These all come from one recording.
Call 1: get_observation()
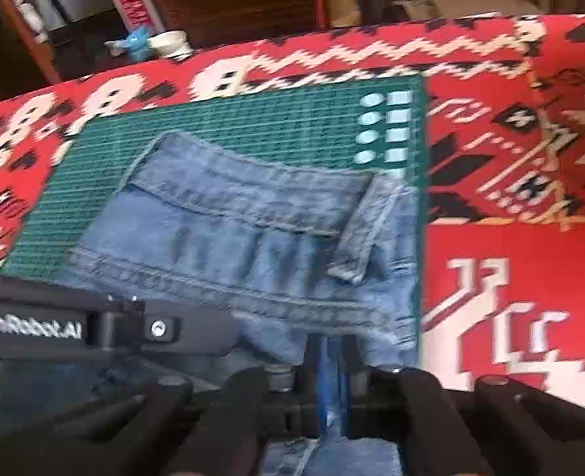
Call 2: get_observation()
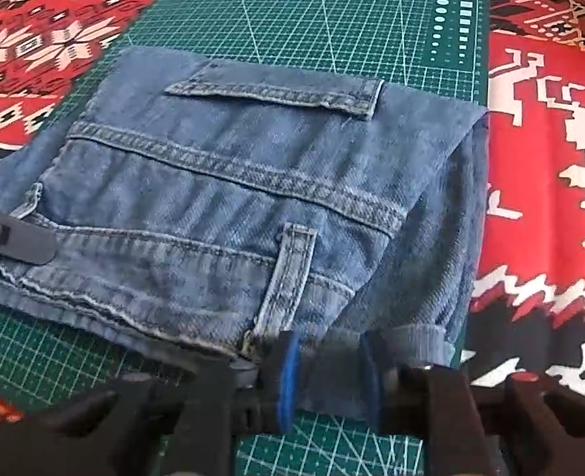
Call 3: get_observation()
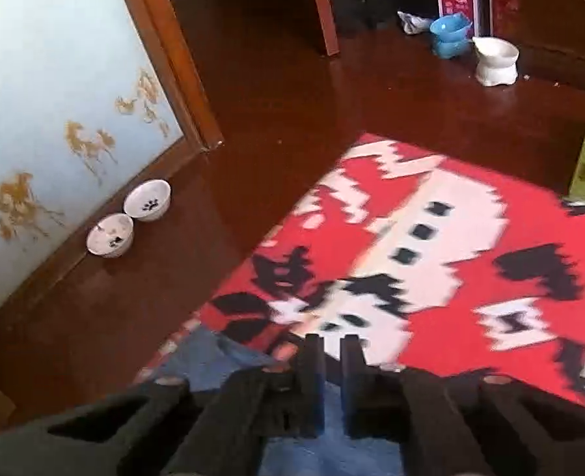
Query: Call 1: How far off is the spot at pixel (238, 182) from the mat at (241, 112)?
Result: Just about 107 millimeters.
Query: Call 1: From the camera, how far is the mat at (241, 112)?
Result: 350 millimeters or so.
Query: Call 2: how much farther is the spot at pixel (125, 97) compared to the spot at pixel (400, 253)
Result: Looks like 80 millimeters.
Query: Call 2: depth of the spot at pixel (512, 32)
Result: I'd say 307 millimeters.
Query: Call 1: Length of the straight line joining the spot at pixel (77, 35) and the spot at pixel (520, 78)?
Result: Approximately 2041 millimeters.
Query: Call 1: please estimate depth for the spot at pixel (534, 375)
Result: About 179 millimeters.
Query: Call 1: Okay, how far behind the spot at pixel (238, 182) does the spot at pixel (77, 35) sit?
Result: It's 1564 millimeters farther away.
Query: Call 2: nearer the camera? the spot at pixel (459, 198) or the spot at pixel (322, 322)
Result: Should be the spot at pixel (322, 322).
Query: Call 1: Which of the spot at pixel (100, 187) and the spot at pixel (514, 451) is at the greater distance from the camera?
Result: I think the spot at pixel (100, 187).
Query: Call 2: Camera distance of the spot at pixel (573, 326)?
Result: Close to 180 millimeters.
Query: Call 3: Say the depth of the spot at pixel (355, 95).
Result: Around 1285 millimeters.
